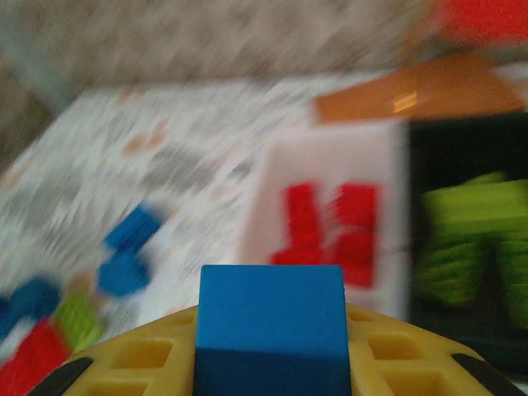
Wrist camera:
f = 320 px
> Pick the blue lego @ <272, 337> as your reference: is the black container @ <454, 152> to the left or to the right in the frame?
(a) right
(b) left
(a)
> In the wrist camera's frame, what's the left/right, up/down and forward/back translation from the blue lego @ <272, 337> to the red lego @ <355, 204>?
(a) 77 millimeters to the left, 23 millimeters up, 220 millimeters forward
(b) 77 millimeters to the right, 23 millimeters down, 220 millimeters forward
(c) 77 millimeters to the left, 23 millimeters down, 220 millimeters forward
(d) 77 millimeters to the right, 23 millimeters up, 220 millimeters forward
(d)
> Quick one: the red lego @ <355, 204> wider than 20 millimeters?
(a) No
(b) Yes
(b)
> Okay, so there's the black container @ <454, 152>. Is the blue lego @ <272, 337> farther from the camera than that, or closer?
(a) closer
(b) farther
(a)
